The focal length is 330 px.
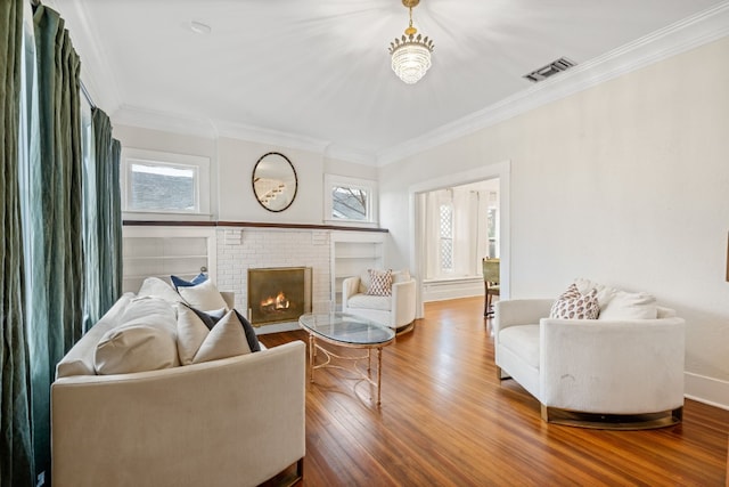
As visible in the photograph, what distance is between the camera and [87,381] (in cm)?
120

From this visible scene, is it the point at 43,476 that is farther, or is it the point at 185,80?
the point at 185,80

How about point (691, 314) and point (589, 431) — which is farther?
point (691, 314)

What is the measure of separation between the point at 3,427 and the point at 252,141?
3979mm

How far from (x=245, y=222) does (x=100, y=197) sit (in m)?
1.80

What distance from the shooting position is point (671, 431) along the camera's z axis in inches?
80.1

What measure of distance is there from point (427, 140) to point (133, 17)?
138 inches

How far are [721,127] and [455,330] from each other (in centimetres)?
324

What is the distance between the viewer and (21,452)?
4.02 ft

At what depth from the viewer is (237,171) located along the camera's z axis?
14.7ft

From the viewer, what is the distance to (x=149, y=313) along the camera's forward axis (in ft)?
5.81

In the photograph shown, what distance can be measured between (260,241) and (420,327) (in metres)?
2.54

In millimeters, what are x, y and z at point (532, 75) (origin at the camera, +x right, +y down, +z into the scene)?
(1560, -1555, 3051)

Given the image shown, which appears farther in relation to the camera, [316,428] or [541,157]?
[541,157]

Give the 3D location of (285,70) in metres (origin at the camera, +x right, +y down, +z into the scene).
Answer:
(-0.71, -1.56, 2.96)

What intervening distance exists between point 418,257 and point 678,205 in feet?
10.3

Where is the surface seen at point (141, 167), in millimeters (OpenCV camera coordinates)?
(-2714, -930, 4004)

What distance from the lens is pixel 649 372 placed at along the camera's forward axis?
2068mm

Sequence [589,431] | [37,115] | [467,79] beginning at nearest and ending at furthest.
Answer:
[37,115] < [589,431] < [467,79]

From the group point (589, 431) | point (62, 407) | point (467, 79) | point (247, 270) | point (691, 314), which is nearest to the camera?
point (62, 407)

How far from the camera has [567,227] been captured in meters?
3.16

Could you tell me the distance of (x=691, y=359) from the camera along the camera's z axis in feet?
8.04

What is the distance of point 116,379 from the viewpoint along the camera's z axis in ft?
4.06
